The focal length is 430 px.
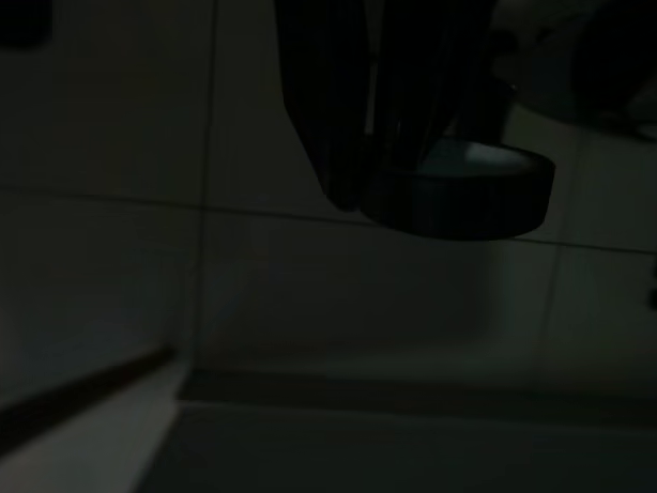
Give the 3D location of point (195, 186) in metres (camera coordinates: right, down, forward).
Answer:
(-0.214, -0.096, 0.683)

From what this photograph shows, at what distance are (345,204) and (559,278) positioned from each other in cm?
79.1

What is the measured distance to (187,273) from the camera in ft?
2.376

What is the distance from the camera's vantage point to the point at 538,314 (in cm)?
78.4

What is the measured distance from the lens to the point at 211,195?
27.23 inches

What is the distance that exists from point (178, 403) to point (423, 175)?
63.6 cm

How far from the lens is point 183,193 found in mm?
684

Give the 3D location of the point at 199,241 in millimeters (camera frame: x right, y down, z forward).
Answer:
(-217, -9, 713)

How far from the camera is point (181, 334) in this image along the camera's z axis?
730mm

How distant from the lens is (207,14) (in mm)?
637

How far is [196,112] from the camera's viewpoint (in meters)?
0.661

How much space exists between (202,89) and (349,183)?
64.0 cm

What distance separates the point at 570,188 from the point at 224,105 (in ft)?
1.952

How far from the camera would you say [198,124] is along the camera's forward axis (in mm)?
663

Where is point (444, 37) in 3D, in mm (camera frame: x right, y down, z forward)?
(18, -32, 66)

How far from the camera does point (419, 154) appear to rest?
3.34 inches
